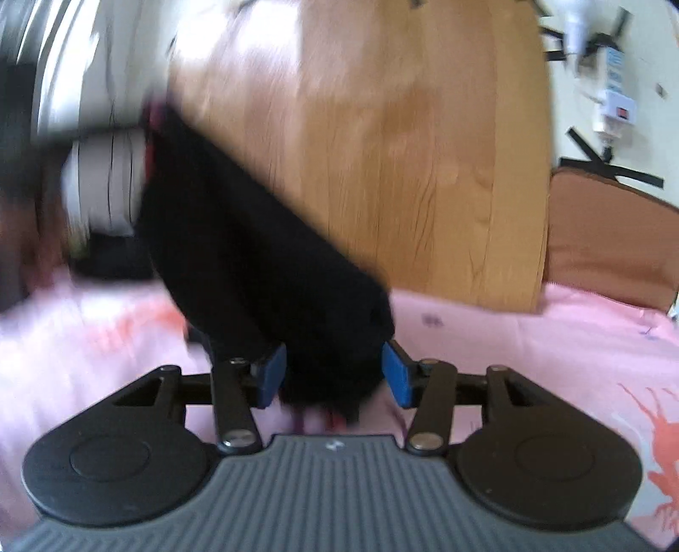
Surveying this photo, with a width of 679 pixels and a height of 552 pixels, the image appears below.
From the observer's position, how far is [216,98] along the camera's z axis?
53.5 centimetres

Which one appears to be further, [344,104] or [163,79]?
[163,79]

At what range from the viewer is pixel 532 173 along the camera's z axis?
381 millimetres

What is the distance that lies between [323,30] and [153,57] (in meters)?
0.501

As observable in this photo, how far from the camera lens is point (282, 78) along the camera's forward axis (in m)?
0.480

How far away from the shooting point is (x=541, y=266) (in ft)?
1.315

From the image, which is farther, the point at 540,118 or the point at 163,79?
the point at 163,79

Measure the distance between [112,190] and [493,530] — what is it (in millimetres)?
872

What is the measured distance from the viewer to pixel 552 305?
408 mm

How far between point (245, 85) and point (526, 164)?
0.521m

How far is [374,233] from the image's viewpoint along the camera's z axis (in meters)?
0.495

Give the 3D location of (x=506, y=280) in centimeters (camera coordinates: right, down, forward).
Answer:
(24.4, -0.5, 43.0)

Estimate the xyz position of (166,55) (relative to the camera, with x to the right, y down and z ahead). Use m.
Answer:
(-0.446, -0.576, 0.546)

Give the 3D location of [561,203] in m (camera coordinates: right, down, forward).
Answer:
(0.322, -0.119, 0.374)

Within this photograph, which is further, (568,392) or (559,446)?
(568,392)

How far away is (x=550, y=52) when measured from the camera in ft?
1.037

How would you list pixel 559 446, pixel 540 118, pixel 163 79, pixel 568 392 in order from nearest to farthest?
pixel 559 446 < pixel 568 392 < pixel 540 118 < pixel 163 79

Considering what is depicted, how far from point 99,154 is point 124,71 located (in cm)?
22.1

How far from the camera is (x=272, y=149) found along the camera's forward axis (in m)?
0.526

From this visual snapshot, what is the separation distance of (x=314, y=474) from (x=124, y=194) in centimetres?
85.0

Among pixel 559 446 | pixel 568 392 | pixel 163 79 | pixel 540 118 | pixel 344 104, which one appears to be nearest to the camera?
pixel 559 446

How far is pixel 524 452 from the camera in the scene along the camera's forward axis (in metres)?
0.049

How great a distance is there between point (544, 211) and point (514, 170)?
0.074 m
